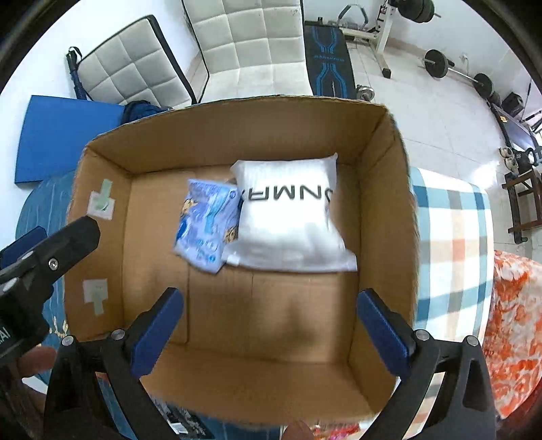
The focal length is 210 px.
From where the picture was taken, point (x=274, y=60) is about 0.601 m away.
In this photo, of point (x=306, y=341) and point (x=286, y=86), the one closer to the camera is point (x=306, y=341).
From where the picture was taken, point (x=326, y=328) is about 0.217 m away.
The distance from the camera to point (x=209, y=65) comes out to 0.612 m.
The estimated depth of point (x=265, y=115) from the camera is 0.160 m.
